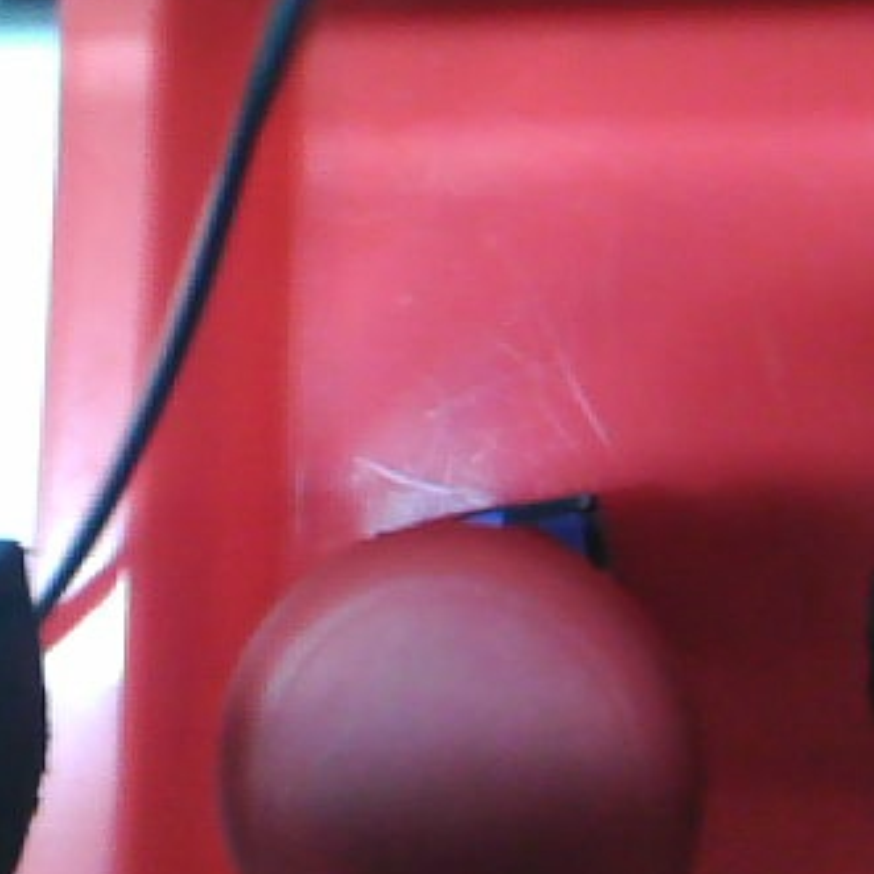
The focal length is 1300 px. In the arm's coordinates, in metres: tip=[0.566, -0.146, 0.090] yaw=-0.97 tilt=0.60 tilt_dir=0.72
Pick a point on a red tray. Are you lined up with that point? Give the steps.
Red tray: at (761, 220)
Going straight down, the gripper lands at: (479, 627)
Offset right in the picture ≈ 0.036 m
Offset up in the picture ≈ 0.052 m
Picture right, in the arm's axes = (cos(yaw), sin(yaw)) = (cos(-0.97), sin(-0.97)) = (0.565, -0.825)
Picture up, in the arm's axes = (-sin(yaw), cos(yaw)) = (0.825, 0.565)
Move = offset right · picture right + offset up · picture up = 0.036 · (0.565, -0.825) + 0.052 · (0.825, 0.565) = (0.063, 0.000) m
New position = tip + move = (0.566, -0.146) + (0.063, 0.000) = (0.629, -0.146) m
Length of the move = √(0.063² + 0.000²) = 0.063 m
Lined up (within 0.02 m)? 0.063 ≥ 0.02, so no
